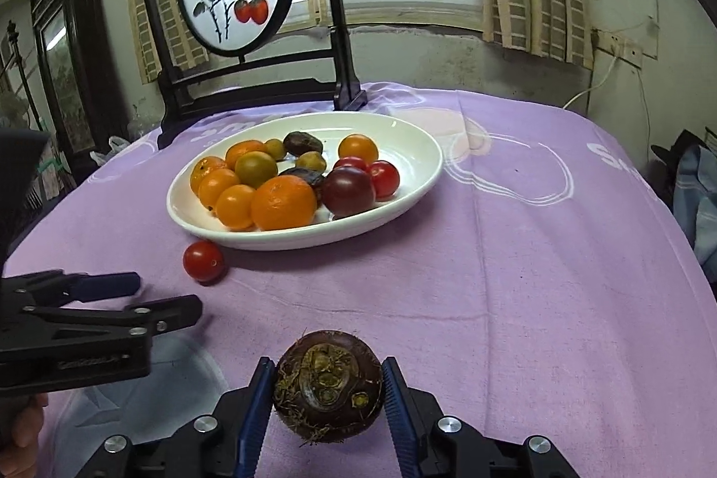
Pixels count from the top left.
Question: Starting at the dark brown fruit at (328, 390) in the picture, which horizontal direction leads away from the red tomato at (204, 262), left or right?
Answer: Right

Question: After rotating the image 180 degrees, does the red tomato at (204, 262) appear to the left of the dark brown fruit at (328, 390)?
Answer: No

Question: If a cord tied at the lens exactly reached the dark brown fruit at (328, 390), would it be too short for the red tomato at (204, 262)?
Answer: Yes

